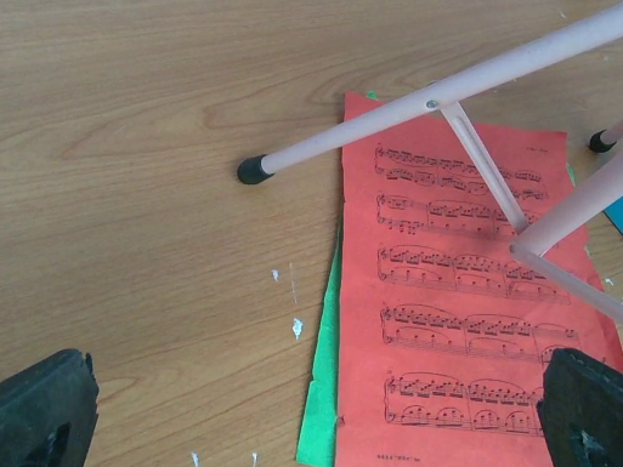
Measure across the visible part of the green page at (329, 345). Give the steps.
Physical size ≈ 13.5 cm
Endpoints: (314, 465), (341, 252)
Size in the image = √((341 - 314)² + (465 - 252)²) = 215 px
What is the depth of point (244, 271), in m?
0.316
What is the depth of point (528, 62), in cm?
21.6
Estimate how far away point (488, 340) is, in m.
0.326
